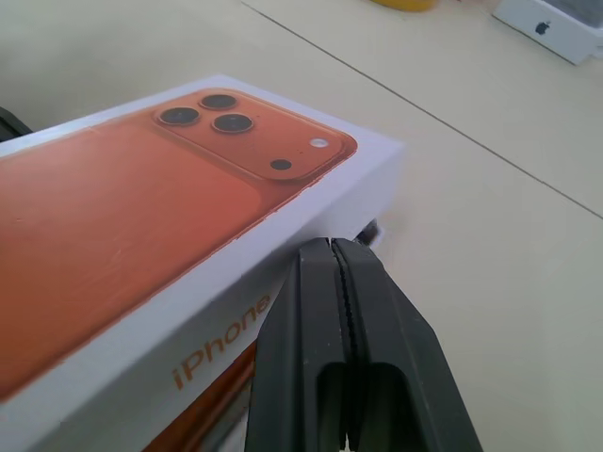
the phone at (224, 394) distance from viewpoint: 0.104m
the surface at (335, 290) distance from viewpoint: 0.074m
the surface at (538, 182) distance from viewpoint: 0.231m
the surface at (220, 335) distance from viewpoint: 0.087m
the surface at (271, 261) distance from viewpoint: 0.091m
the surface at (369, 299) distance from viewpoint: 0.068m
